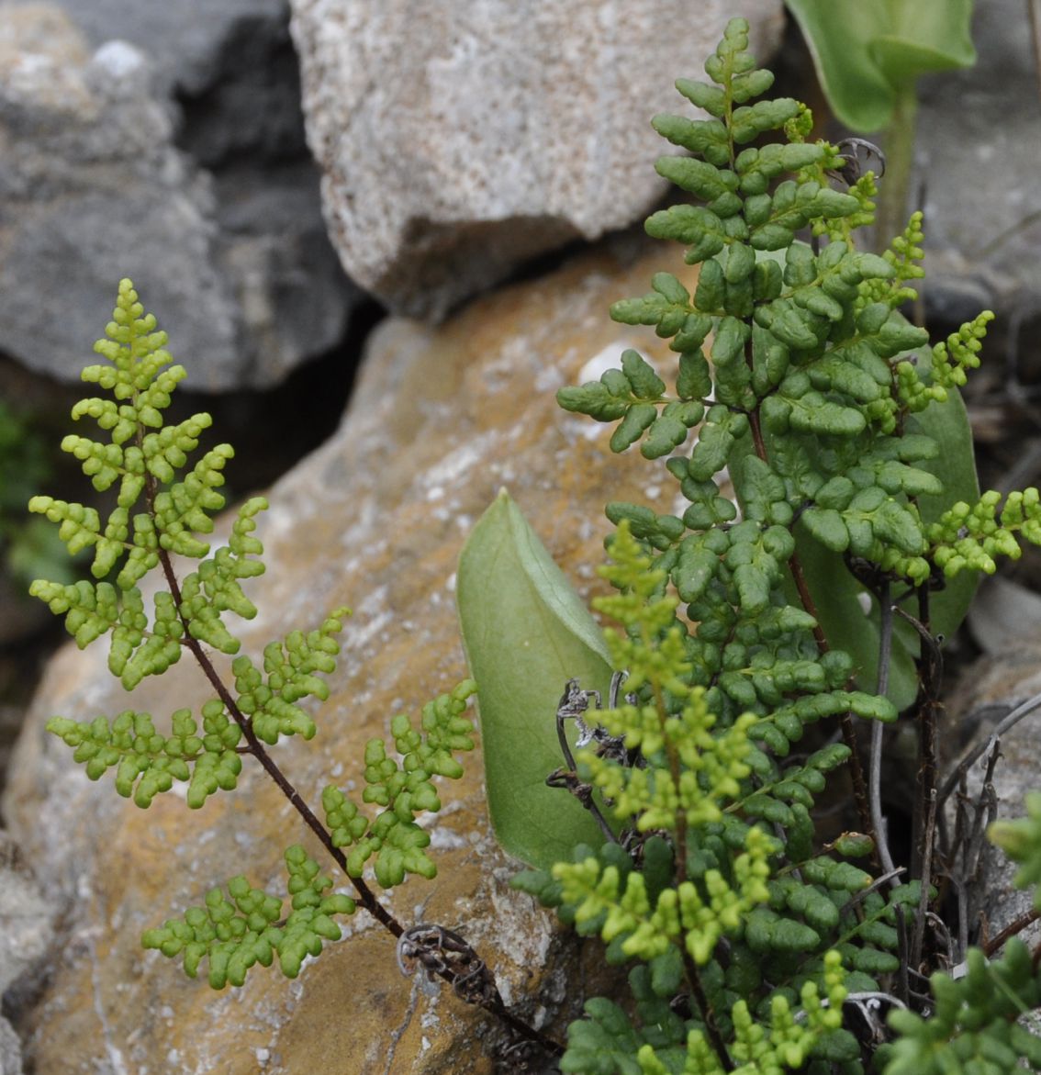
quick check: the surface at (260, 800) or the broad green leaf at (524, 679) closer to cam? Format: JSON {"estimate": "broad green leaf at (524, 679)"}
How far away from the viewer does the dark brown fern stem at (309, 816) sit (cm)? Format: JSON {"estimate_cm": 19.4}
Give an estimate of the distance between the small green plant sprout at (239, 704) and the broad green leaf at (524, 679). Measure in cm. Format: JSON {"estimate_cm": 3.2}
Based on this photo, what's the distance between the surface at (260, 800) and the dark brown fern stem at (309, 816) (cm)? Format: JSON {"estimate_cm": 4.7}
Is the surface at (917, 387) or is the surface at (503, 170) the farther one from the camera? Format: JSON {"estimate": "surface at (503, 170)"}
